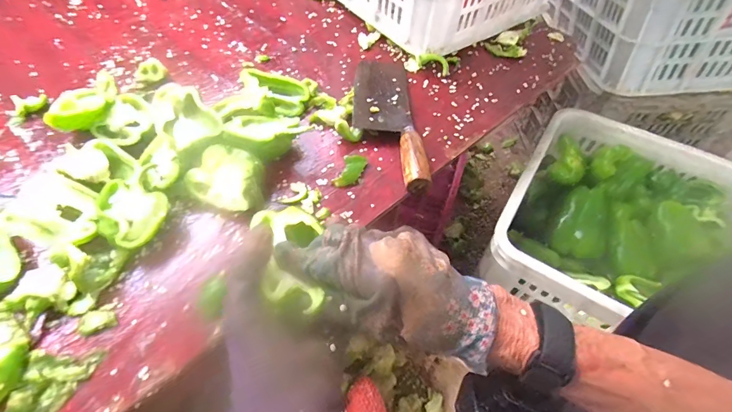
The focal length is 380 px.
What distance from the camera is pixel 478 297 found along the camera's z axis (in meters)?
0.253

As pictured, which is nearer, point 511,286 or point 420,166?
point 420,166

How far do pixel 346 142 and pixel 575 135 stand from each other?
1.426ft

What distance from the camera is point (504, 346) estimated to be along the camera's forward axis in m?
0.243

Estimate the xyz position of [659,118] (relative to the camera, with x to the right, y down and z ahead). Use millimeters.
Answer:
(566, -168, 739)

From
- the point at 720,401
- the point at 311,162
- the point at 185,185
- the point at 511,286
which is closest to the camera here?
the point at 720,401

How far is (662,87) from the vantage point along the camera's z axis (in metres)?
0.659

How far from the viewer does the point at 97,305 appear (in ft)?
1.219

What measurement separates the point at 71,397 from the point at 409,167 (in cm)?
38.7

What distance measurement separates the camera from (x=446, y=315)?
244 millimetres

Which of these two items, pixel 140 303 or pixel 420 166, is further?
pixel 420 166

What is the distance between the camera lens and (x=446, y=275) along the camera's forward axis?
255 mm

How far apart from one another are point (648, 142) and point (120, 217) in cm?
75.4

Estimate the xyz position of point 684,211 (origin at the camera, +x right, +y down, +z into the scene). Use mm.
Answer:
(470, 8, 564)

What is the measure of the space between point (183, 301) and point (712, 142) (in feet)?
3.345

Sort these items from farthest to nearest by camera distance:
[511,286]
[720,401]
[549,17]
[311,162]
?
[549,17] > [511,286] > [311,162] > [720,401]

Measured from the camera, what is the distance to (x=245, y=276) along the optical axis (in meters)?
0.235

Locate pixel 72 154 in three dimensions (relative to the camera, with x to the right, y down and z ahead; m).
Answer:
(-0.330, -0.057, 0.431)

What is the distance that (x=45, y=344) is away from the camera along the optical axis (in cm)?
35.1

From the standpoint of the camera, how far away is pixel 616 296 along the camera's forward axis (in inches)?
22.08

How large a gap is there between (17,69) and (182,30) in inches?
9.57

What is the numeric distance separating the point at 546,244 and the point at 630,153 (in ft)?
0.632
